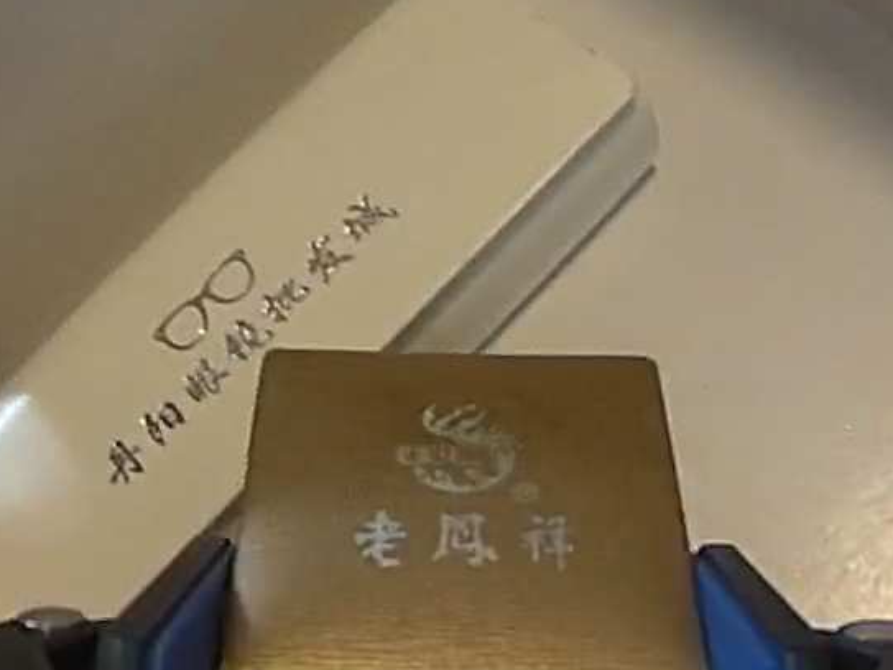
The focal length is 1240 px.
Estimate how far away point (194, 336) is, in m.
0.212
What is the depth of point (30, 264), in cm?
22.0
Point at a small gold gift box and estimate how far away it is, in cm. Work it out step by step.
Position in the image: (467, 570)
Opposite edges: (234, 592), (693, 603)
Apparent span = sqrt((693 - 234)**2 + (603 - 592)**2) = 459 px
True span ~ 5.1 cm
Distance = focal length * true span / apparent span = 1240 * 5.1 / 459 = 13.8 cm
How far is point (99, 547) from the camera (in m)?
0.199
